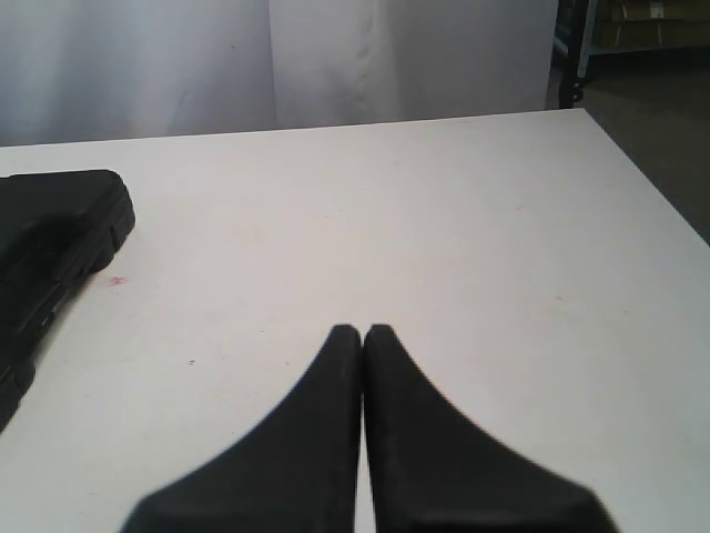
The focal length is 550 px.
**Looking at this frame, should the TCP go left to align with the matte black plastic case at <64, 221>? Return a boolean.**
True

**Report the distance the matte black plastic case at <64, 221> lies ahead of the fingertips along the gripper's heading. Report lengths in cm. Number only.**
31.4

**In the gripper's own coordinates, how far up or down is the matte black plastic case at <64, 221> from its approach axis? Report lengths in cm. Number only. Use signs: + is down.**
6.1

